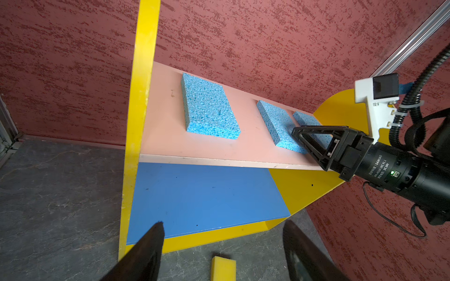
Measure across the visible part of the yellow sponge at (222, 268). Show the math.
Physical span: about 7.5 cm
Opposite edges: (211, 268), (236, 268)
Span in the image = 236 - 211 = 25 px
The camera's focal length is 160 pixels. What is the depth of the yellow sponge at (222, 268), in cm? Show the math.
Distance = focal length * physical span / span in the image = 160 * 7.5 / 25 = 48.0 cm
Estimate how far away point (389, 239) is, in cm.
58.1
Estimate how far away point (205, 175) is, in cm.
50.2
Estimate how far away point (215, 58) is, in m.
0.470
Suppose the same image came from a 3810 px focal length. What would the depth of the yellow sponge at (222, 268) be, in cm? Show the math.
Distance = focal length * physical span / span in the image = 3810 * 7.5 / 25 = 1143.0 cm
